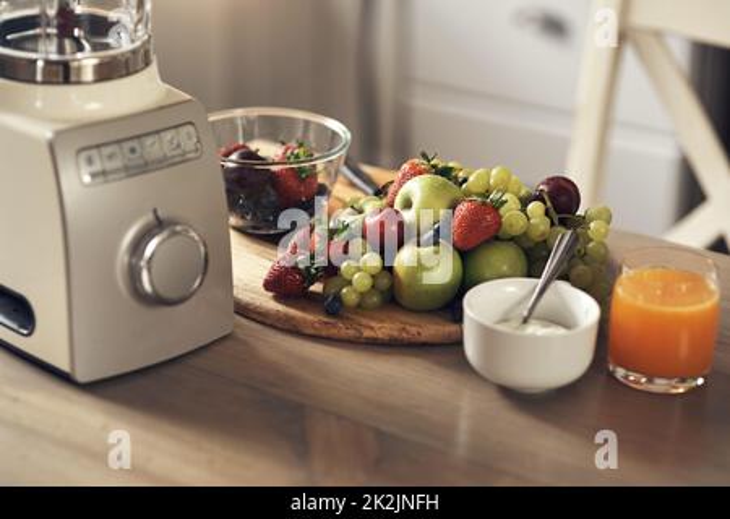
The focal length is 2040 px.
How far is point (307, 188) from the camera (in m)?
1.764
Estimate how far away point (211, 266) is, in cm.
157.5
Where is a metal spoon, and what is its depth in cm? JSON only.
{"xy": [552, 270], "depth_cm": 154.9}
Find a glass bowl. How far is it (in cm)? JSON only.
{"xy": [278, 164], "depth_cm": 174.4}
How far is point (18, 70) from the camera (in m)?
1.505
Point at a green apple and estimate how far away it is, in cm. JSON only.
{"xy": [427, 276], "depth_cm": 160.9}
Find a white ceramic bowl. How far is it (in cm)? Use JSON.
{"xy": [523, 347], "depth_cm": 148.2}
